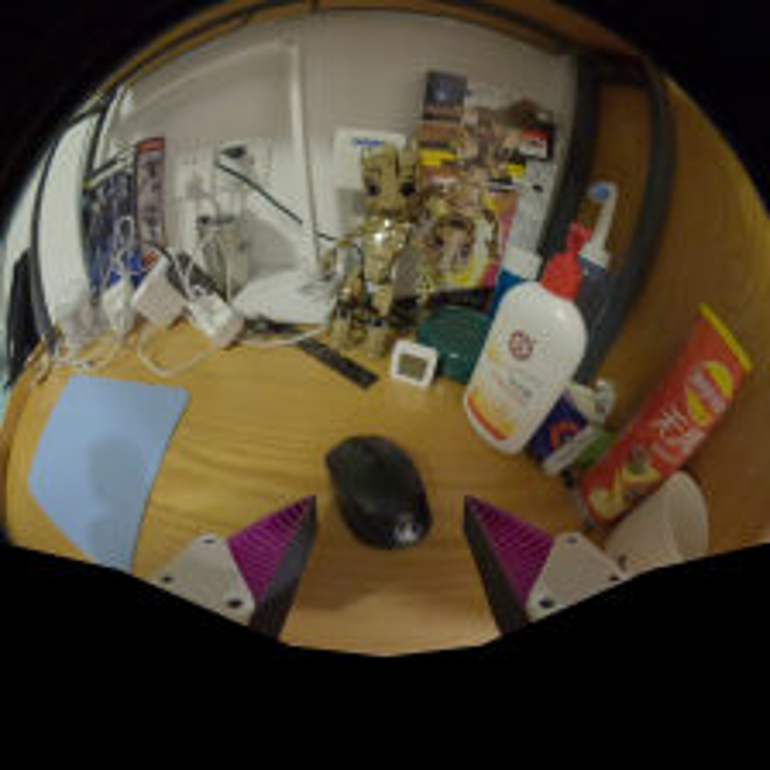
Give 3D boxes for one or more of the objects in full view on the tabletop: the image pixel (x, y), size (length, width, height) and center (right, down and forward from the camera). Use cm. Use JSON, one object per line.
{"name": "black computer mouse", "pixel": [379, 493], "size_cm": [8.9, 5.8, 3.6], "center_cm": [-0.6, 7.8, 20.5]}

